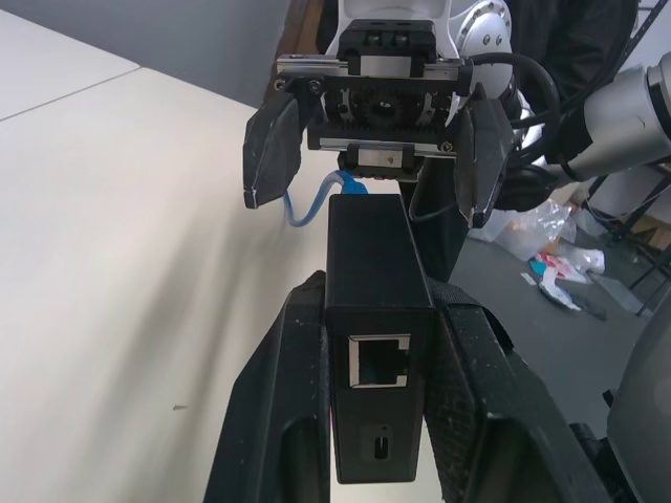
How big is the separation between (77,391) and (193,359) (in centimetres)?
5.8

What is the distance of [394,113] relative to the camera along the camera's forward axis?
177 millimetres

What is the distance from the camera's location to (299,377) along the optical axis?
0.062m

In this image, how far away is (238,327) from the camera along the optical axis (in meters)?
0.264

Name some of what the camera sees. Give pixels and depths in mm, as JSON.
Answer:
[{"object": "small black box", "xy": [375, 262], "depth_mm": 84}]

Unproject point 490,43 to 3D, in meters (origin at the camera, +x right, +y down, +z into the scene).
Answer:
(0.111, -0.151, 0.294)

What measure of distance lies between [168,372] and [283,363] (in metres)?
0.182

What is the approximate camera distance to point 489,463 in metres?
0.061

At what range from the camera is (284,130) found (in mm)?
152

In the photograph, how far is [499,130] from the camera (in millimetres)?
135

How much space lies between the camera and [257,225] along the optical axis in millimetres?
366

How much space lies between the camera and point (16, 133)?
0.341m

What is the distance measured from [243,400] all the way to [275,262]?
0.273 metres

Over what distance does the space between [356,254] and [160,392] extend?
16.9 cm

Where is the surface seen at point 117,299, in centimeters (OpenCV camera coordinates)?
(-12.9, 2.7, 24.4)

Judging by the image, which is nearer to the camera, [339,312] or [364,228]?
[339,312]

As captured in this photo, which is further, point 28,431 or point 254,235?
point 254,235

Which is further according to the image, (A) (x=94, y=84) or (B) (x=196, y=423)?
(A) (x=94, y=84)
